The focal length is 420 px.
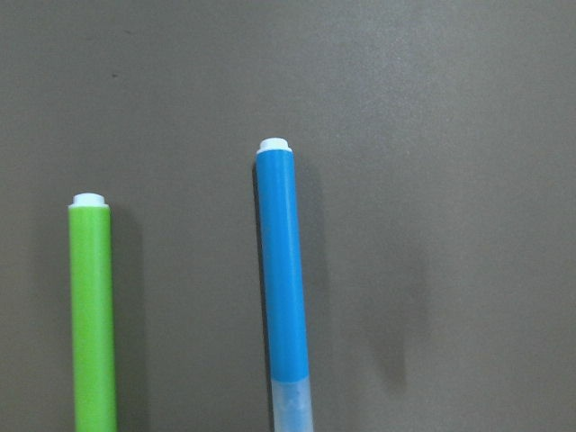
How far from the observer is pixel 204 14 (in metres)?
0.188

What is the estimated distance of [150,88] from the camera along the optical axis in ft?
0.606

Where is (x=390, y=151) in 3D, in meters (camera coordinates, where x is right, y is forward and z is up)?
(0.045, 0.183, 0.028)

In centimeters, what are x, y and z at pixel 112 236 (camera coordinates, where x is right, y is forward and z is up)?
(-7.5, 17.8, -0.9)

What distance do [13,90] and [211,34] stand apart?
0.300 ft

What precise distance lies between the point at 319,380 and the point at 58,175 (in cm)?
14.2

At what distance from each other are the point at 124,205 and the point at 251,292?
66 millimetres

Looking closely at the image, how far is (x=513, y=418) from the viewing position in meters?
0.173

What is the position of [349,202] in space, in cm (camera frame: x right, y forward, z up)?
(2.7, 18.1, 0.5)

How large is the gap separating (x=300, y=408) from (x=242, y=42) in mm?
157

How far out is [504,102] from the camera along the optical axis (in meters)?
0.186

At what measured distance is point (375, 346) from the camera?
6.88 inches

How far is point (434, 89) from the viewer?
0.610 ft

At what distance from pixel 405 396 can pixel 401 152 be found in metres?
0.104

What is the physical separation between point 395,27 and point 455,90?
40 mm

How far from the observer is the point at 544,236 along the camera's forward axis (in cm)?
18.1

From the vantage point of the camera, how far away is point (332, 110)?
18.4 centimetres

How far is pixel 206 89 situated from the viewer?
0.185 meters
